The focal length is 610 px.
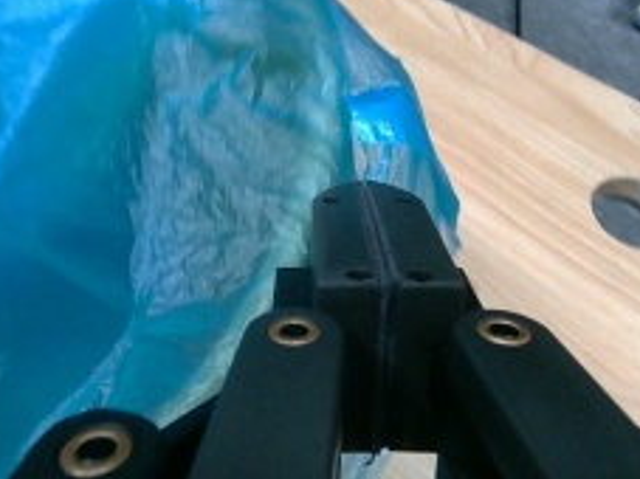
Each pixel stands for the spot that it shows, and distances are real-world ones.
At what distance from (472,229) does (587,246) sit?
0.06m

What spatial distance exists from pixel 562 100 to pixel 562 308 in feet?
0.50

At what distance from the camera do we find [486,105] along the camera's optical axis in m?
0.39

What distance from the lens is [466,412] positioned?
71mm

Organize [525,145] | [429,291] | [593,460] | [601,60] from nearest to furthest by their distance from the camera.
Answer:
1. [593,460]
2. [429,291]
3. [525,145]
4. [601,60]

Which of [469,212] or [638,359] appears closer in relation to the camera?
[638,359]

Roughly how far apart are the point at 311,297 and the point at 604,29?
1.51m

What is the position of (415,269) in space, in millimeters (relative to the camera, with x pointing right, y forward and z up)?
(13, 83, -4)

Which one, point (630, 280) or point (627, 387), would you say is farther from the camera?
point (630, 280)

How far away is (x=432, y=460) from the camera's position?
0.905 feet

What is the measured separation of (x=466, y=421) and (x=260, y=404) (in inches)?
1.02

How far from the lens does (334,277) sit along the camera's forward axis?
8.1 cm

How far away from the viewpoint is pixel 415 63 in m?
0.41

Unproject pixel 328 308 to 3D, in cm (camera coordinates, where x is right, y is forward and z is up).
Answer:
(0.1, 8.1, -0.9)

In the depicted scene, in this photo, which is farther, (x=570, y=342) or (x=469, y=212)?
(x=469, y=212)

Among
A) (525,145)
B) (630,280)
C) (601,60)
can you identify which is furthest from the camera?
(601,60)

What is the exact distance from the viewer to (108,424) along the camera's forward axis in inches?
2.39

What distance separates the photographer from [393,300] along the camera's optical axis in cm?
8.0

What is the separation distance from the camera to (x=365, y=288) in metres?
0.08

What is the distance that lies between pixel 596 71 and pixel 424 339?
4.555ft

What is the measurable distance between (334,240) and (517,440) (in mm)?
42

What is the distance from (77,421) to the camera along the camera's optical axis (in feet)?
0.20

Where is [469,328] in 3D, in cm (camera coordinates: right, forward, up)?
(1.8, 7.5, -1.1)
